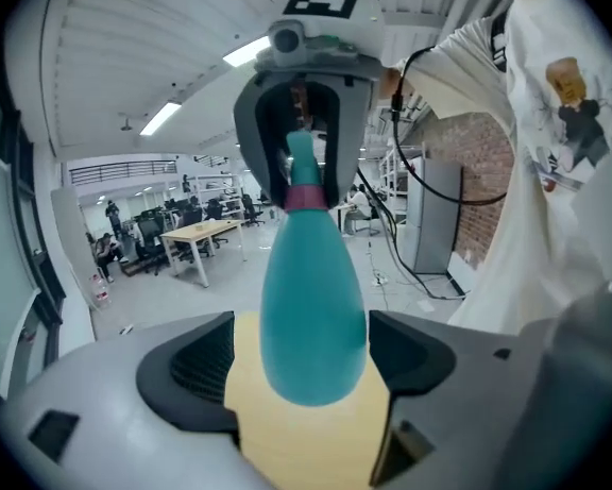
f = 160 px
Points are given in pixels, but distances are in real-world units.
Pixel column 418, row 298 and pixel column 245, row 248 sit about 3.15 meters from each other.
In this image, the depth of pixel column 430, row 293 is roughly 1.68 meters.
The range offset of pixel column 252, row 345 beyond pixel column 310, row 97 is 0.39 meters.
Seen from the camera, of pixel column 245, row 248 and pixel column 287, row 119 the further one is pixel column 245, row 248.
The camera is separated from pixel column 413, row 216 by 2.01 meters.
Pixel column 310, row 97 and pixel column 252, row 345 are 0.63 meters apart.
